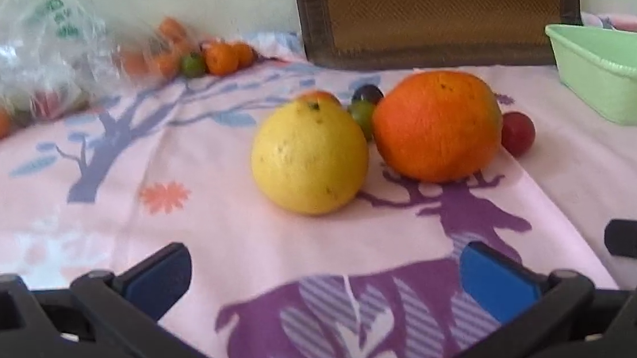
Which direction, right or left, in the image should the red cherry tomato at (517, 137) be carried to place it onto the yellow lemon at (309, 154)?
left
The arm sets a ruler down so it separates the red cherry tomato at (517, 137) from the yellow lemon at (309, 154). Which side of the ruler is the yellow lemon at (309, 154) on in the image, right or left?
left
